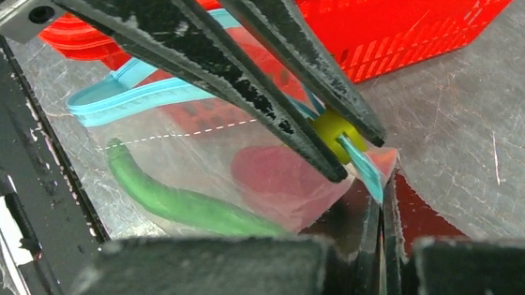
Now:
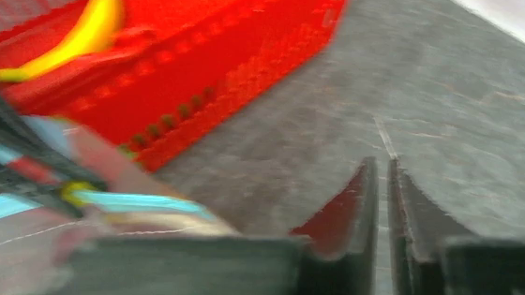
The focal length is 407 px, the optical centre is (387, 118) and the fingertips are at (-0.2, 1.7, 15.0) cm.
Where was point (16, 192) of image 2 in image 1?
[193, 82]
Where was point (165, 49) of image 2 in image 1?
out of view
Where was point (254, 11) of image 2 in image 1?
out of view
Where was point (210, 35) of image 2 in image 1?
out of view
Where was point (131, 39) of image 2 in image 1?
out of view
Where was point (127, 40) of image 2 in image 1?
out of view
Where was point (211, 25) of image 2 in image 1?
out of view
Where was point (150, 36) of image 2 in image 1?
out of view
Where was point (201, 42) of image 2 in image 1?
[362, 2]
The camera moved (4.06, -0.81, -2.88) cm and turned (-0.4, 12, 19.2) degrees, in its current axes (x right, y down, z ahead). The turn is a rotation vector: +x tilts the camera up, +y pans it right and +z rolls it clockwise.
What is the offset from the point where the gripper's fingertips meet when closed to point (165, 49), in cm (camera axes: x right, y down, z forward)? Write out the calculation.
Same point in image 1: out of view, so can't triangulate
Depth by eye ≈ 30.0 cm
Right of the camera ≈ -16.5 cm
Down from the camera ≈ -5.2 cm
Offset = (right, down, depth) − fingertips = (-16.5, -5.2, 30.0) − (-0.2, 1.7, 15.0) = (-16.3, -6.9, 15.0) cm
Between the fingers? no
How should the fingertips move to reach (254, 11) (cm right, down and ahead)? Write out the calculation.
Same point in image 1: out of view, so can't triangulate
Depth by eye ≈ 35.8 cm
Right of the camera = (x − centre x) × depth / focal length = (254 − 387) × 35.8 / 407 = -11.7 cm
Down from the camera = (y − centre y) × depth / focal length = (11 − 118) × 35.8 / 407 = -9.4 cm
Offset = (right, down, depth) − fingertips = (-11.7, -9.4, 35.8) − (-0.2, 1.7, 15.0) = (-11.5, -11.1, 20.8) cm
Between the fingers? no
